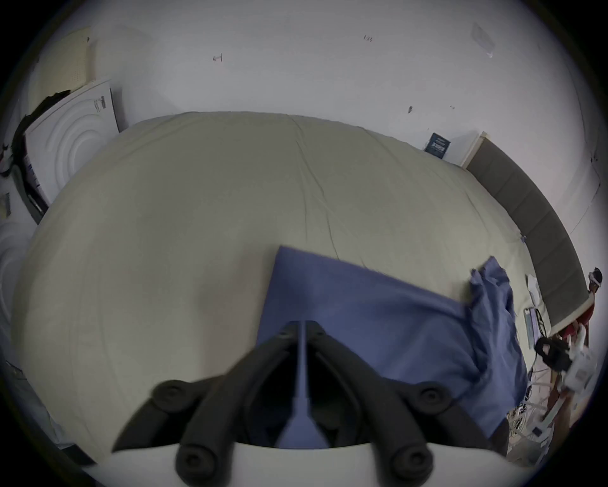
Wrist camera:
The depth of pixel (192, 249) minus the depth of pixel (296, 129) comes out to -30.1 cm.
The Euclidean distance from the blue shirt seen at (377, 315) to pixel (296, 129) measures 55.6 cm.
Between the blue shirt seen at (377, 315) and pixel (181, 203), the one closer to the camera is the blue shirt seen at (377, 315).
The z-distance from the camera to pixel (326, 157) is 39.9 cm.
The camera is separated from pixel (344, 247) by 24.1 cm.
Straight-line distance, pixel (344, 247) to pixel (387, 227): 10.2 cm.
